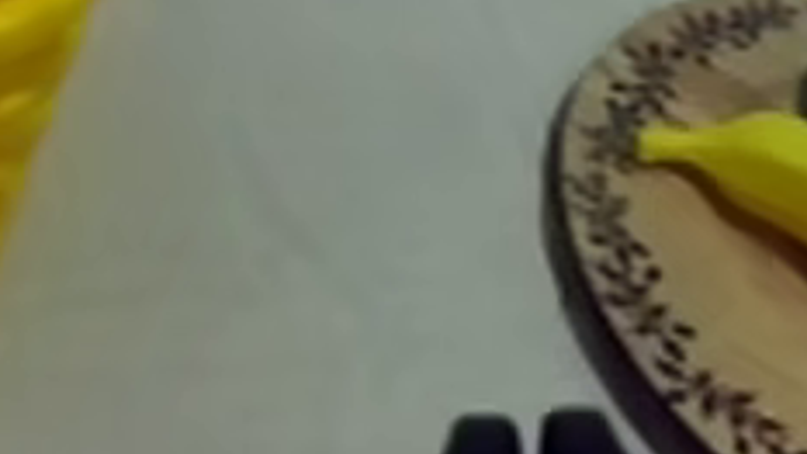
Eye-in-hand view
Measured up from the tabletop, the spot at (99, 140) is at 0 centimeters.
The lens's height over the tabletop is 28 centimeters.
